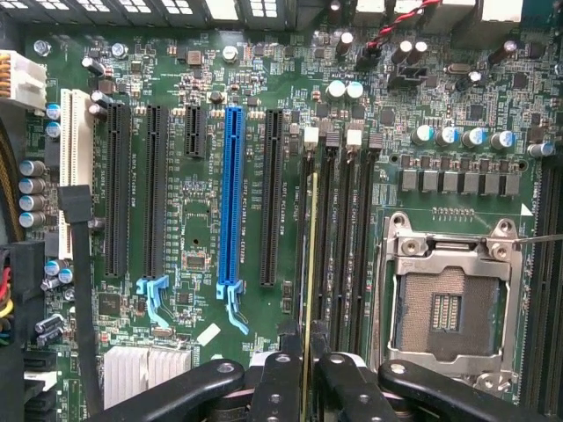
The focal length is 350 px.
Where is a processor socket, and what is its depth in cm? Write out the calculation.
Position in the image: (449, 304)
Edges: (378, 299), (518, 308)
Size in the image = √((518 - 378)² + (308 - 299)²) = 140 px
True size ≈ 7.5 cm
Distance = focal length · true size / size in the image = 350 · 7.5 / 140 = 18.8 cm
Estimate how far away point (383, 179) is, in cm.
18.1
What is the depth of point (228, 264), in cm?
17.9
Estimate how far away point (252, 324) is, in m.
0.19
